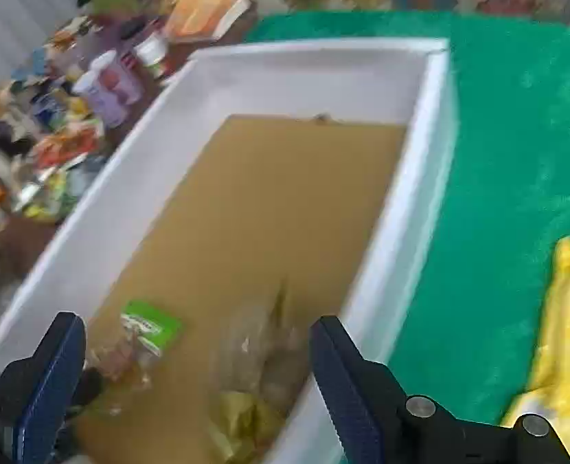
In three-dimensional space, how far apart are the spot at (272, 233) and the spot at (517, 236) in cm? As the crow flies, the spot at (272, 233) to the spot at (517, 236) is 23.7 cm.
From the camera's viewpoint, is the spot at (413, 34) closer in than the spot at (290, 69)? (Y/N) N
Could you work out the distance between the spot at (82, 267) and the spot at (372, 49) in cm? The estimated distance from the spot at (372, 49) to the spot at (82, 267) is 36.5 cm.
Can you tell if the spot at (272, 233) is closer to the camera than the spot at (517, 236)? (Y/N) N
